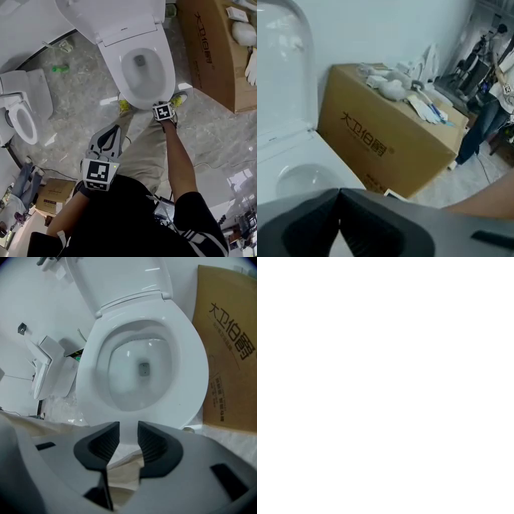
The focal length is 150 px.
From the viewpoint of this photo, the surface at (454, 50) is 131.8 in away.
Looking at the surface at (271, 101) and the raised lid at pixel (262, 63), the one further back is the surface at (271, 101).
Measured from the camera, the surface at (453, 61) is 149.2 in away.
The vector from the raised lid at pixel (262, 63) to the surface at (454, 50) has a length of 157.4 in.
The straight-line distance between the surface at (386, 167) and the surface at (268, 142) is 23.1 in.
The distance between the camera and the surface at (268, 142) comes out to 17.0 in.
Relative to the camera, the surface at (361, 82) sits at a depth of 29.8 in.
